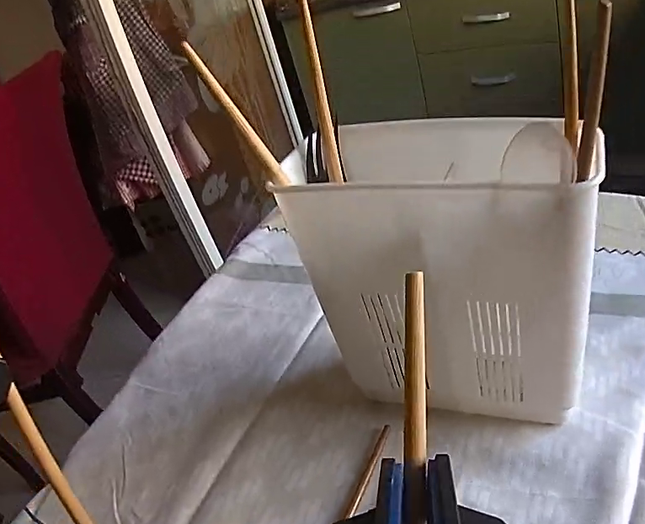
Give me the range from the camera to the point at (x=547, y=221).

Approximately 18.1 cm.

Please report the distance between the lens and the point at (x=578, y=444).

Approximately 24.4 cm.

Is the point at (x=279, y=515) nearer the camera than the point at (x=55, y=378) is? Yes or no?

Yes.

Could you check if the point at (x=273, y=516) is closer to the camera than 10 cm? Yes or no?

No.

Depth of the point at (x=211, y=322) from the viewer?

Approximately 43.7 cm.

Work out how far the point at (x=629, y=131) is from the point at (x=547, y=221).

Approximately 179.3 cm.

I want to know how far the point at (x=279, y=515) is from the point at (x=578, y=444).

Approximately 17.4 cm.

